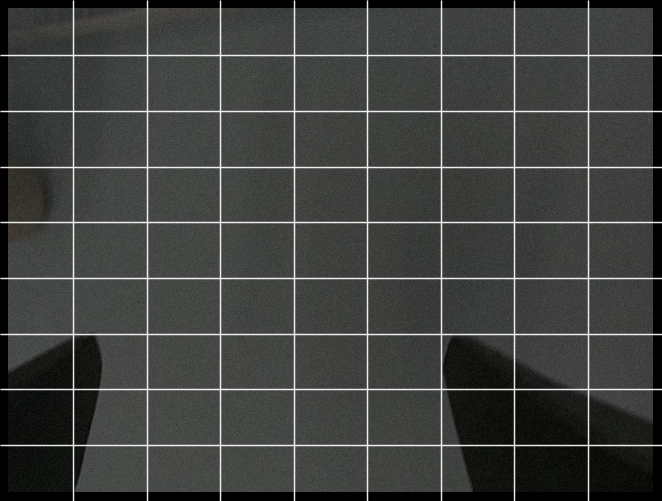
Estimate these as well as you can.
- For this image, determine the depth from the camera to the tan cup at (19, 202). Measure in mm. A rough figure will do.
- 383mm
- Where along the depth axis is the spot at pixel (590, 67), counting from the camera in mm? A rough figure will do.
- 286mm
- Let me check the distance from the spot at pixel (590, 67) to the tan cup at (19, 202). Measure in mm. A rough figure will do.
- 340mm
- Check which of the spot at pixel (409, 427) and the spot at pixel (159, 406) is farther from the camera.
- the spot at pixel (159, 406)
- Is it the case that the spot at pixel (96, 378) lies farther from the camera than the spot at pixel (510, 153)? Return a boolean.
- false
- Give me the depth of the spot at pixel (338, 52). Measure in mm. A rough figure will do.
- 333mm
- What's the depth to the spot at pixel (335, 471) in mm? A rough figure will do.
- 323mm
